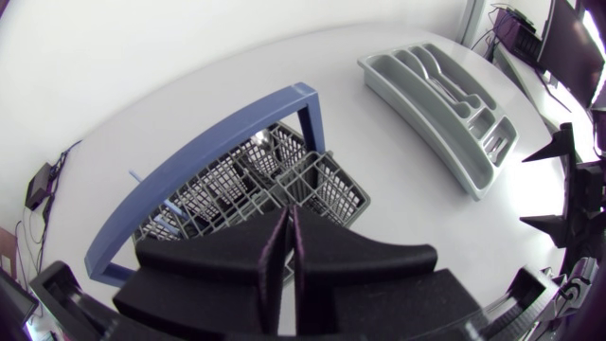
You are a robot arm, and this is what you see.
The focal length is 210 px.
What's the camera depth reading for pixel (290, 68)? about 49.1 cm
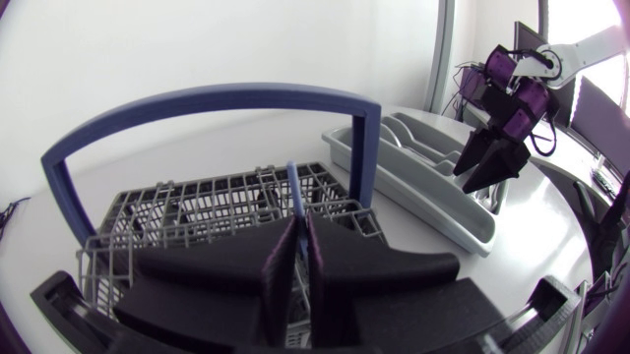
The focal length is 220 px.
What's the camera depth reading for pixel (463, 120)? about 110.2 cm
